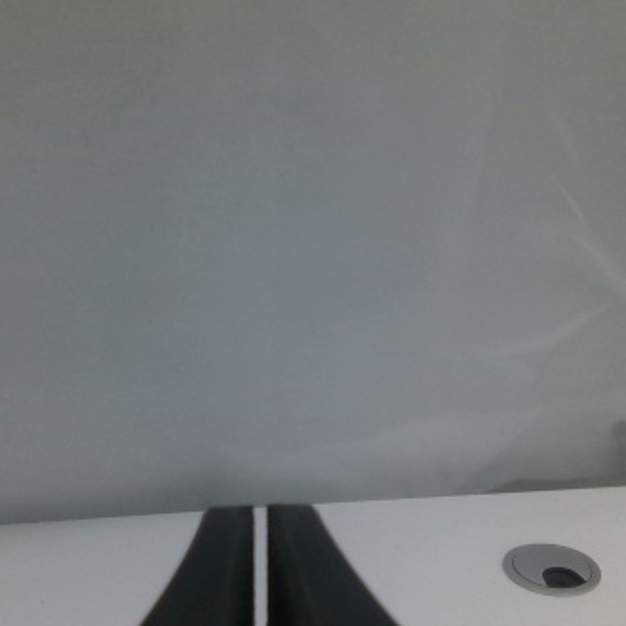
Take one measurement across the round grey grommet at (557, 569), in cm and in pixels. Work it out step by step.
Actual size ≈ 5.8 cm
Edge pixels: (505, 569), (598, 569)
Size in pixels = 598 - 505 = 93 px
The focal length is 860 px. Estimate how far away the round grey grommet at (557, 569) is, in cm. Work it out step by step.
Depth = focal length * actual size / size in pixels = 860 * 5.8 / 93 = 53.6 cm
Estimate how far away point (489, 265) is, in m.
0.620
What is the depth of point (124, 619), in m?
0.517
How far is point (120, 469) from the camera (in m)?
0.645
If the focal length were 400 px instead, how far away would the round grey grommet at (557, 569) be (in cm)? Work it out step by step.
Depth = focal length * actual size / size in pixels = 400 * 5.8 / 93 = 24.9 cm
